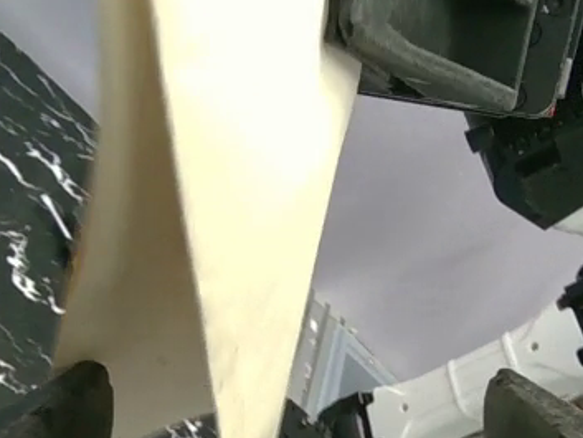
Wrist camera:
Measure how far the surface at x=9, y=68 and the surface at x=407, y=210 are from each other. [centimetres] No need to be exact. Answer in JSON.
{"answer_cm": 45}
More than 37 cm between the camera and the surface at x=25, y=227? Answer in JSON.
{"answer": true}
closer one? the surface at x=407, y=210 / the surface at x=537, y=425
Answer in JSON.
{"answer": "surface at x=537, y=425"}
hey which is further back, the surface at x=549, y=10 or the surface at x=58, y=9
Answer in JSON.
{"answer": "surface at x=58, y=9"}
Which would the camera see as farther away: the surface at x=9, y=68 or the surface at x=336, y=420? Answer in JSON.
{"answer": "surface at x=9, y=68"}
